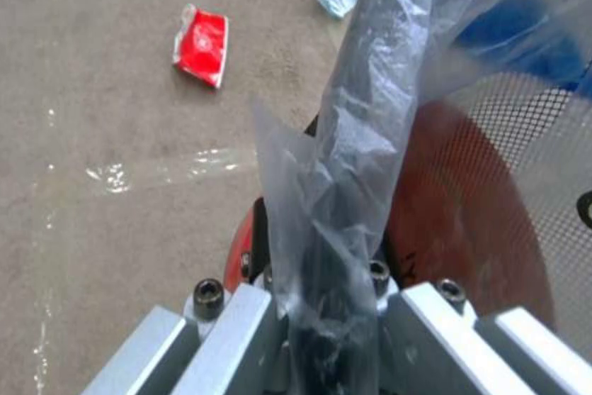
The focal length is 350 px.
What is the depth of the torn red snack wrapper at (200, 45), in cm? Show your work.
True span ≈ 10.1 cm
Opposite edges: (175, 38), (226, 52)
Apparent span = sqrt((226 - 175)^2 + (52 - 38)^2) = 53 px
Depth = focal length * true span / apparent span = 350 * 10.1 / 53 = 66.7 cm
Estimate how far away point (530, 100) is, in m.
0.180
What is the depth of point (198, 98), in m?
0.663
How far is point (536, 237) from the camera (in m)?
0.196
